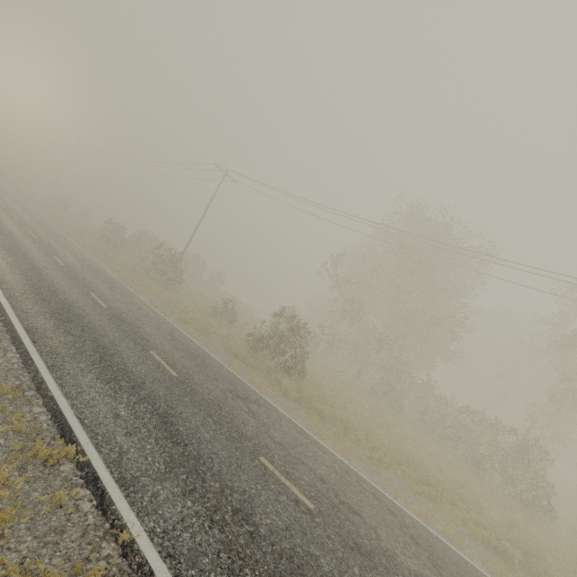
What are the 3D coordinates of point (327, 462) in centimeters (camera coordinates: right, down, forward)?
(126, 561, 928)

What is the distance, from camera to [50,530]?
418 centimetres

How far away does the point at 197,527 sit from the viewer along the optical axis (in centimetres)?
505

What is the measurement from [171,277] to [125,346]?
1753 cm

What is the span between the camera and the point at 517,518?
11.9 metres

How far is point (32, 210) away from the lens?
102 ft

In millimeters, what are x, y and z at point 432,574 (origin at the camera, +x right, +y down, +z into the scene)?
(3287, 6542, 6594)

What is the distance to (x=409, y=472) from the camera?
11.5 metres

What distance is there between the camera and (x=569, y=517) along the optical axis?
1549 centimetres

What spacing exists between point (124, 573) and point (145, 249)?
111 ft

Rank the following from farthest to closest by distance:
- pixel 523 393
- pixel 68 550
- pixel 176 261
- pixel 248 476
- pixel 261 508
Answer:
pixel 523 393
pixel 176 261
pixel 248 476
pixel 261 508
pixel 68 550

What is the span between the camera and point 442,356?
976 inches

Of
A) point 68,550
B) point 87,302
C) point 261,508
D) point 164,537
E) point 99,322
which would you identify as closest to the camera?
point 68,550

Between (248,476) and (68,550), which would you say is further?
(248,476)

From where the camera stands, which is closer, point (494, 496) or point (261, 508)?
point (261, 508)

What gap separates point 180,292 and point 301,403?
1751 centimetres

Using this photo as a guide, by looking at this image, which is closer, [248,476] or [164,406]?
[248,476]

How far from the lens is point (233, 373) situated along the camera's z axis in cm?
1308

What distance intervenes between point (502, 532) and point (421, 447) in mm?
5933

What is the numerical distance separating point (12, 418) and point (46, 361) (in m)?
2.26

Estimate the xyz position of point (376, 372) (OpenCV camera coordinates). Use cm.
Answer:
(840, 806, 2758)
